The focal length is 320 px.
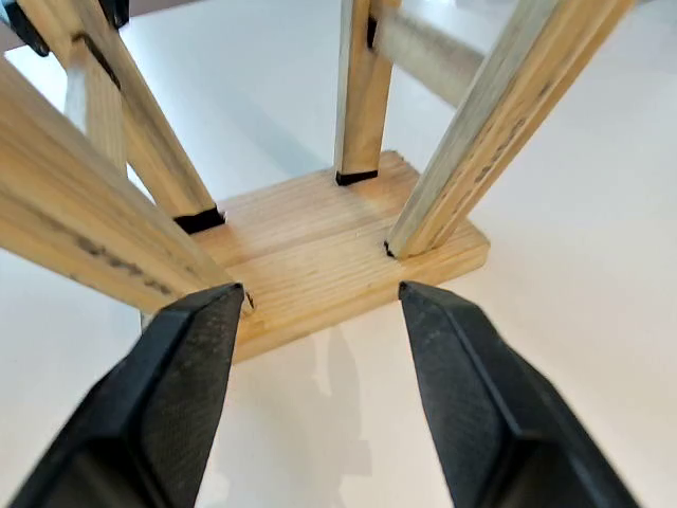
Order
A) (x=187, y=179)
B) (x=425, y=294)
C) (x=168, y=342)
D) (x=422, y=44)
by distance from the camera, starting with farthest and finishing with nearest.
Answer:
(x=187, y=179)
(x=422, y=44)
(x=425, y=294)
(x=168, y=342)

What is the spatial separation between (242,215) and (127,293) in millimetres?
146

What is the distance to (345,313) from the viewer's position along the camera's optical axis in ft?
0.699

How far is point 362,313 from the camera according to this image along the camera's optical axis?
222 millimetres

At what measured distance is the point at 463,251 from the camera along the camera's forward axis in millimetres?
221

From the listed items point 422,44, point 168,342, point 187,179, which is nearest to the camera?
point 168,342

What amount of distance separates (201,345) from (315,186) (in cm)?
21.5

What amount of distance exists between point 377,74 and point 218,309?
0.196 m

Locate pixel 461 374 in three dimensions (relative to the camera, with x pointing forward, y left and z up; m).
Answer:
(0.063, -0.025, -0.020)

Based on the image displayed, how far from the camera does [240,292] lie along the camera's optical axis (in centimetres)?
10.1

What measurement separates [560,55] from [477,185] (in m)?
0.064

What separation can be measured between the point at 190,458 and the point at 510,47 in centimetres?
15.1

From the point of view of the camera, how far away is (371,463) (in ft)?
0.536

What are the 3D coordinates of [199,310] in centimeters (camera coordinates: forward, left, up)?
(7.4, 3.1, -0.9)

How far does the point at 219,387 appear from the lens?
8.4 centimetres

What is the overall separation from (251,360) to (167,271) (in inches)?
4.04

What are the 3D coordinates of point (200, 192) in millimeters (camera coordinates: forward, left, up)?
(232, 96, 57)

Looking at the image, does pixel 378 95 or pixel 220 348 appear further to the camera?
pixel 378 95

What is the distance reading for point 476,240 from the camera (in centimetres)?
22.7

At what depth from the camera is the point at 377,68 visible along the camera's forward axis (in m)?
0.207

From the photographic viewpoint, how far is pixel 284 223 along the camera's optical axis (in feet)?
0.799

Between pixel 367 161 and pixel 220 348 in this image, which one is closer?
pixel 220 348

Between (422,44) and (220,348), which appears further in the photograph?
(422,44)
